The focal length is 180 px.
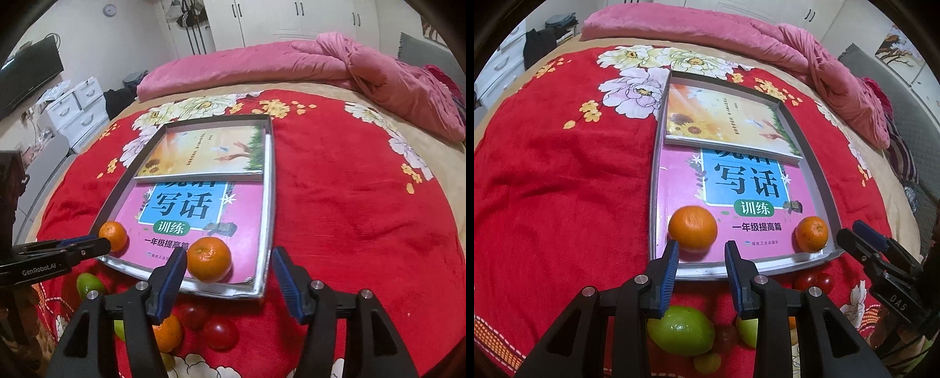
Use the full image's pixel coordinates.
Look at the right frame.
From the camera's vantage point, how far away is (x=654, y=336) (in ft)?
0.320

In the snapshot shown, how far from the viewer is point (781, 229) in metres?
0.189

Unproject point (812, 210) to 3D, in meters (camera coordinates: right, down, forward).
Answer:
(0.155, 0.016, 0.221)

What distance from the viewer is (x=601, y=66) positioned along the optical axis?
0.233 metres

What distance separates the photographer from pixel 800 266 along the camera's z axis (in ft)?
0.462

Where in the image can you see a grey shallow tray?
[821, 174]

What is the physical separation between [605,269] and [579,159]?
120mm

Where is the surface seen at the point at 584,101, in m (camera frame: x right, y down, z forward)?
(-0.171, -0.141, 0.188)

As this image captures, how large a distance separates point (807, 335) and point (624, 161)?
7.91 inches

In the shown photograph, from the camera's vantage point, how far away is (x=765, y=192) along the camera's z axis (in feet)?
0.676

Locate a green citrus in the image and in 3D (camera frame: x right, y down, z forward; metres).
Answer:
(681, 332), at (-0.015, 0.092, 0.099)

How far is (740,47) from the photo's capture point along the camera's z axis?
0.460m

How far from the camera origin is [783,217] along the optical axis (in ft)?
0.648

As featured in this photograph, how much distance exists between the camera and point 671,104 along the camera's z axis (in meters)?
0.224

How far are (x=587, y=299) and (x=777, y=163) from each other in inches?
10.14

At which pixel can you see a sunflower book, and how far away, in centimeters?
(721, 116), 24.1 centimeters

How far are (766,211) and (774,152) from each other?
0.291 ft

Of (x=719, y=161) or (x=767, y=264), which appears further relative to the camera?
(x=719, y=161)

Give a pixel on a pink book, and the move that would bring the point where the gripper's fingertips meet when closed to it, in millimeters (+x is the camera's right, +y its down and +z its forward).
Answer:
(678,186), offset (-25, -47, 48)

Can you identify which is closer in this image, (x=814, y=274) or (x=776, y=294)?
(x=776, y=294)
